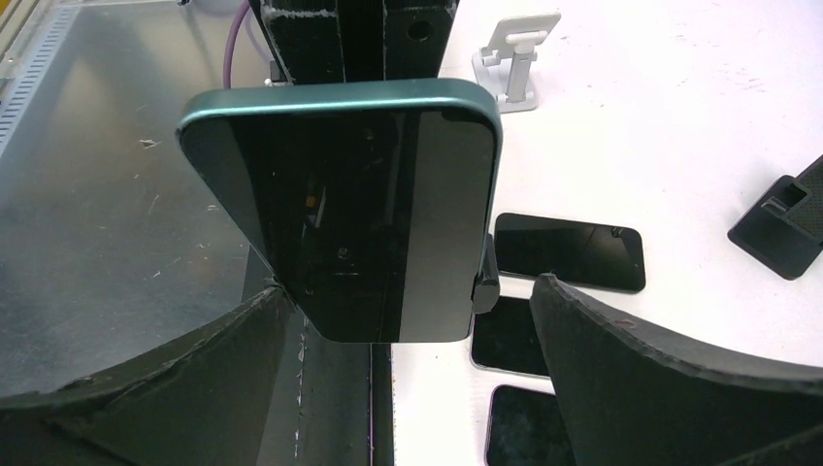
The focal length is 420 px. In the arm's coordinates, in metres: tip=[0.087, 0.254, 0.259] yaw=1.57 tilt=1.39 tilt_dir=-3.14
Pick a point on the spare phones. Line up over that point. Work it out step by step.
Spare phones: pixel (568, 250)
Going straight down, the gripper lands at: (410, 303)
Offset right in the picture ≈ 0.153 m
Offset up in the picture ≈ 0.137 m
Picture right, in the arm's axes = (cos(yaw), sin(yaw)) = (cos(1.57), sin(1.57)) = (0.001, 1.000)
Picture up, in the arm's axes = (-sin(yaw), cos(yaw)) = (-1.000, 0.001)
Move = offset right * picture right + offset up * picture up = 0.153 * (0.001, 1.000) + 0.137 * (-1.000, 0.001) = (-0.137, 0.153) m
Target = tip + move = (0.087, 0.254) + (-0.137, 0.153) = (-0.050, 0.407) m
Length of the move = sqrt((-0.137)^2 + 0.153^2) = 0.205 m
Already lined up (within 0.02 m)? 0.205 >= 0.02, so no
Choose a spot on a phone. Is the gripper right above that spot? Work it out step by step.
Phone: pixel (349, 209)
Going straight down, the gripper lands at: (410, 303)
Offset right in the picture ≈ -0.016 m
Offset up in the picture ≈ 0.009 m
Picture right, in the arm's axes = (cos(yaw), sin(yaw)) = (cos(1.57), sin(1.57)) = (0.001, 1.000)
Picture up, in the arm's axes = (-sin(yaw), cos(yaw)) = (-1.000, 0.001)
Move = offset right * picture right + offset up * picture up = -0.016 * (0.001, 1.000) + 0.009 * (-1.000, 0.001) = (-0.009, -0.016) m
Target = tip + move = (0.087, 0.254) + (-0.009, -0.016) = (0.078, 0.238) m
Length of the move = sqrt((-0.009)^2 + (-0.016)^2) = 0.018 m
Lined up (within 0.02 m)? 0.018 < 0.02, so yes
